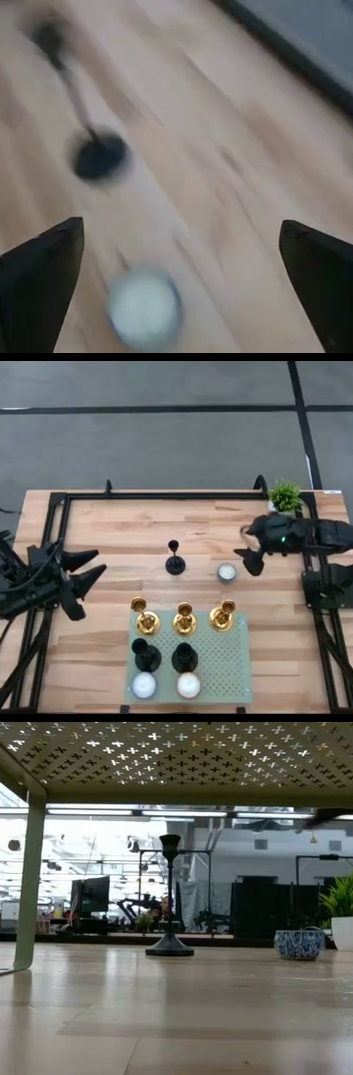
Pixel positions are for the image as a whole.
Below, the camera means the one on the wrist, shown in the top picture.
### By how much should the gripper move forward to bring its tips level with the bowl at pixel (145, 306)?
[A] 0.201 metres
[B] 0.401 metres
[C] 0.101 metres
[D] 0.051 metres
C

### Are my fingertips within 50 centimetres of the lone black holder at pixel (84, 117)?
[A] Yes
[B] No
A

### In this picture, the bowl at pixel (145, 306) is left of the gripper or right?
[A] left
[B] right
A

